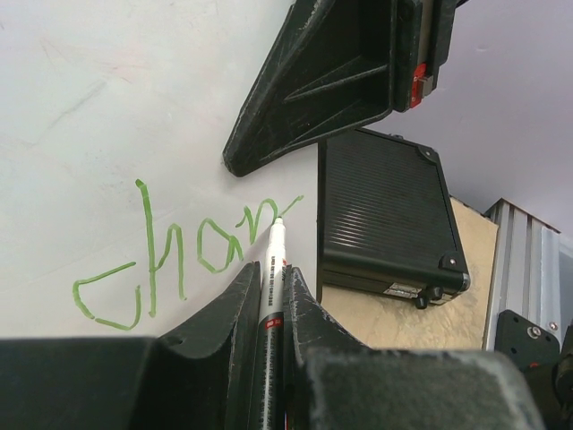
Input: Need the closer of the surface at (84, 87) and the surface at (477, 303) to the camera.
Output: That's the surface at (84, 87).
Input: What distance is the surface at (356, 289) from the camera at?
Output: 0.363 m, roughly.
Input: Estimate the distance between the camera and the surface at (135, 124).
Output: Estimated at 0.118 m.
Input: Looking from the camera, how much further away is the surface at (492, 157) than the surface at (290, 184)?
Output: The surface at (492, 157) is 0.312 m farther back.
